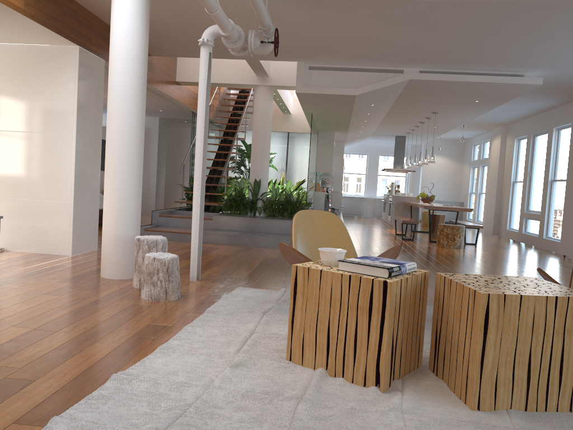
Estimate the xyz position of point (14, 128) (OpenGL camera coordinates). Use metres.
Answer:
(-2.99, 0.95, -5.45)

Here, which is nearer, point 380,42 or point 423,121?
point 380,42

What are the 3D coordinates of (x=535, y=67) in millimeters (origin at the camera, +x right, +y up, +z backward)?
(3345, 1983, -6673)

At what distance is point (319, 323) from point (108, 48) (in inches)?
193

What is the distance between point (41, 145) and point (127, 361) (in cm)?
383

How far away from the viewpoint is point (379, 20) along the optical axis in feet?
17.1

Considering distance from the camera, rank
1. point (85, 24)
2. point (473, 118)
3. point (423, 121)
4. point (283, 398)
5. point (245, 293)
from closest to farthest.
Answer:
point (283, 398)
point (245, 293)
point (85, 24)
point (473, 118)
point (423, 121)

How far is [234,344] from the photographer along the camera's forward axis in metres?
2.79

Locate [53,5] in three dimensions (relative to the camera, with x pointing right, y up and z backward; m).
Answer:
(-2.26, 2.02, -4.81)

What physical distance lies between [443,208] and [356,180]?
8026 mm

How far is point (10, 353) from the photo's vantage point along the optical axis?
2479 millimetres

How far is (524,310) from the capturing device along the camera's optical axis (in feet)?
6.99

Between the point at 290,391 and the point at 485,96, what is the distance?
6.99m

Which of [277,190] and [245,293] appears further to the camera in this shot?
[277,190]

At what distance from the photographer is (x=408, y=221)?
950 centimetres

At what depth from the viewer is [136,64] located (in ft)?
14.2

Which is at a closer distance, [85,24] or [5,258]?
[5,258]

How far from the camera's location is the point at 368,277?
2305mm

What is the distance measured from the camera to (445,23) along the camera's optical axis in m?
5.17

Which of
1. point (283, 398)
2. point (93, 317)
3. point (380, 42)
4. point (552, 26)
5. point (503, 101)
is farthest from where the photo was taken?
point (503, 101)

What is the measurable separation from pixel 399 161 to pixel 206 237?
330 inches

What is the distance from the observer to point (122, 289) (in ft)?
13.2

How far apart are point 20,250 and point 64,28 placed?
8.02 feet
